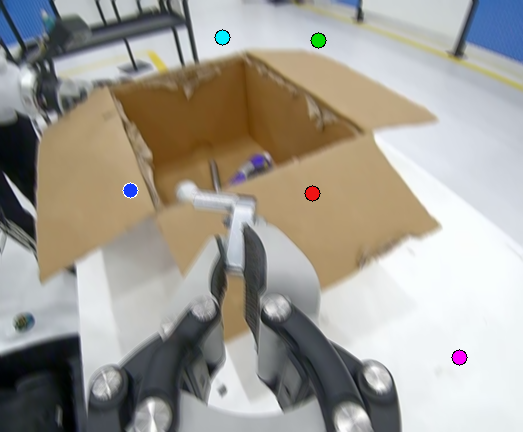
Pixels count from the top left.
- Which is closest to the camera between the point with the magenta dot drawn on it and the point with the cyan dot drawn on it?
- The nearer one is the point with the magenta dot drawn on it.
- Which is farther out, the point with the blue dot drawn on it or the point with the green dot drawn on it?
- The point with the green dot drawn on it, by depth.
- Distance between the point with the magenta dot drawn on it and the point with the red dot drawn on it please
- Around 0.25 m, point to point.
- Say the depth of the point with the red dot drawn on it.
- Its depth is about 0.26 m.
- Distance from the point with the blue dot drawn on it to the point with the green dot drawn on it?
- About 3.33 m, straight-line.
